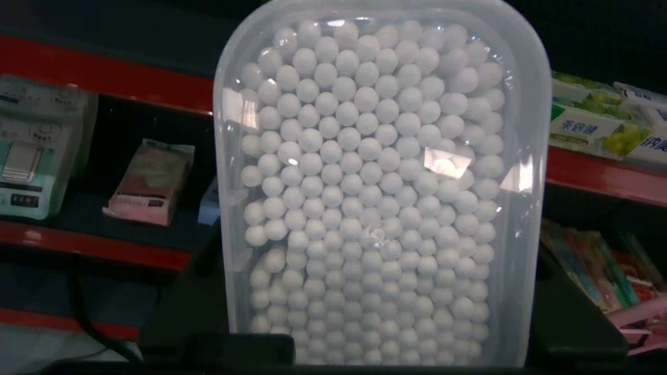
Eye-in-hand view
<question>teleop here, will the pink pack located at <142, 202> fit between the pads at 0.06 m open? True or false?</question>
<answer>False.</answer>
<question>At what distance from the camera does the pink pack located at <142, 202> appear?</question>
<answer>About 676 mm.</answer>
